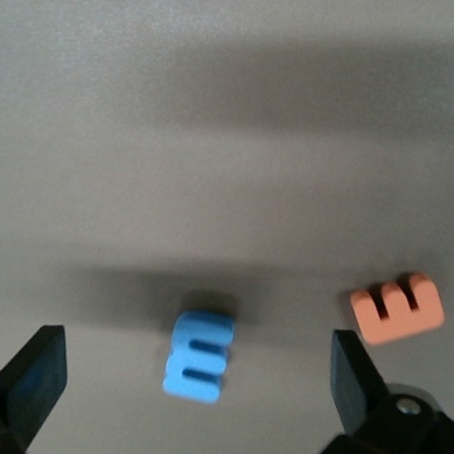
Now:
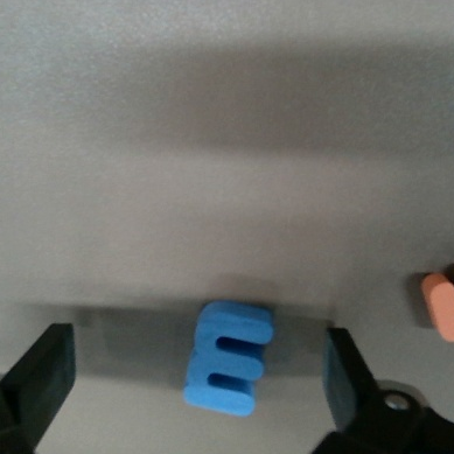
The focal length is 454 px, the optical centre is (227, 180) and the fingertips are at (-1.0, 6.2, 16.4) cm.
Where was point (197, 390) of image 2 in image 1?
[174, 382]
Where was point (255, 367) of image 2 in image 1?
[219, 363]
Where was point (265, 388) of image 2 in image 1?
[227, 379]
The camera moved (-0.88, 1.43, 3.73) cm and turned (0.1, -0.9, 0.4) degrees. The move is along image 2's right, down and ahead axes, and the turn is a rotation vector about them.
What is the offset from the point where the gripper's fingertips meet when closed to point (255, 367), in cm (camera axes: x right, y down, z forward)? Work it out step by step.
Match in image 1: (219, 363)
Lens distortion: small
Corrected for the turn = (219, 363) rotated by (-0.1, 0.9, -0.4) degrees = (227, 364)
Parallax in x = 227 - 255 = -28 px
Pixels from centre = 227 - 227 = 0 px
Depth = (focal length * move right - pixels from centre * move ahead) / parallax = (454 * (-0.88) - 0 * 3.73) / (-28) = (-399.52 - 0) / (-28) = -399.52 / (-28) = 14.3 cm
Right of the camera = (x - centre x) * depth / focal length = (255 - 227) * 14.3 / 454 = 0.9 cm
Down from the camera = (y - centre y) * depth / focal length = (367 - 180) * 14.3 / 454 = 5.9 cm
Offset = (right, down, depth) - fingertips = (0.9, 5.9, 14.3) - (-1.0, 6.2, 16.4) = (1.9, -0.3, -2.1) cm
Between the fingers? yes
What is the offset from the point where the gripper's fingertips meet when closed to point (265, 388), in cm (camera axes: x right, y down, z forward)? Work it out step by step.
Match in image 1: (227, 379)
Lens distortion: small
Corrected for the turn = (227, 379) rotated by (-0.1, 0.9, -0.4) degrees = (236, 380)
Parallax in x = 236 - 265 = -29 px
Pixels from centre = 236 - 227 = 9 px
Depth = (focal length * move right - pixels from centre * move ahead) / parallax = (454 * (-0.88) - 9 * 3.73) / (-29) = (-399.52 - 33.57) / (-29) = -433.09 / (-29) = 14.9 cm
Right of the camera = (x - centre x) * depth / focal length = (265 - 227) * 14.9 / 454 = 1.2 cm
Down from the camera = (y - centre y) * depth / focal length = (388 - 180) * 14.9 / 454 = 6.8 cm
Offset = (right, down, depth) - fingertips = (1.2, 6.8, 14.9) - (-1.0, 6.2, 16.4) = (2.2, 0.6, -1.5) cm
Between the fingers? maybe
